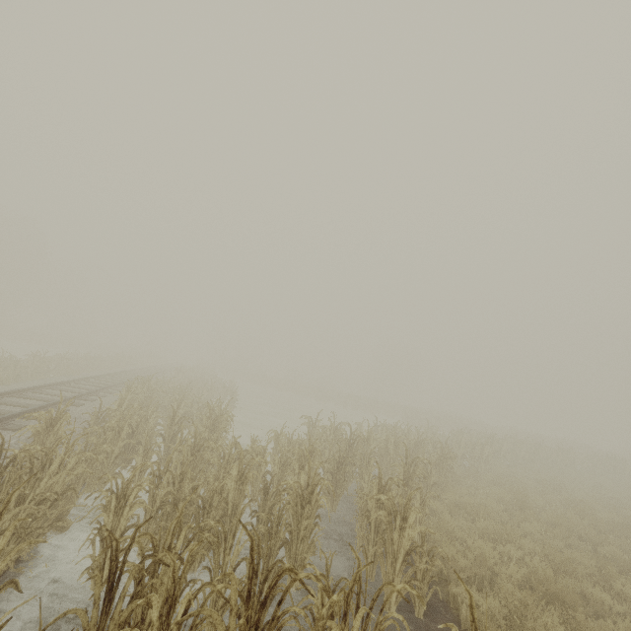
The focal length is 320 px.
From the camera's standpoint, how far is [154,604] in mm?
2541

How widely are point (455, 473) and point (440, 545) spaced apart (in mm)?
6840

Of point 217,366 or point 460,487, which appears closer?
point 460,487

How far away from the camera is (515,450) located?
21.0m

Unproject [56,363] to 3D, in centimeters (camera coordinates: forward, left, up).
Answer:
(1909, 1566, -289)

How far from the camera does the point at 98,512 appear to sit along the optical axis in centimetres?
639

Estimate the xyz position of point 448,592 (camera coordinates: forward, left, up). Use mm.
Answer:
(5863, -2464, -5140)

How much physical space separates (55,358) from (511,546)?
2351 cm

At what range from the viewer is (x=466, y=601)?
17.6ft

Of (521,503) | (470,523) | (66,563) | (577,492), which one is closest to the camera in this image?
(66,563)

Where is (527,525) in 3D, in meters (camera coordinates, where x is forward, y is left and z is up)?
(8.80, -5.92, -5.84)

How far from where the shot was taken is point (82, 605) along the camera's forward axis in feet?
13.6

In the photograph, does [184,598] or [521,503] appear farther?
[521,503]

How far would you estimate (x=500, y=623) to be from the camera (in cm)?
487

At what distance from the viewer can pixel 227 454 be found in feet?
24.7

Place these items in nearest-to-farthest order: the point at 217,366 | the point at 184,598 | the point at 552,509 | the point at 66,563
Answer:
the point at 184,598 < the point at 66,563 < the point at 552,509 < the point at 217,366

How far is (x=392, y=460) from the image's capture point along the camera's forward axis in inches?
464

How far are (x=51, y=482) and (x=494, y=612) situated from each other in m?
7.09

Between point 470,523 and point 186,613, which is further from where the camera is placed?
point 470,523
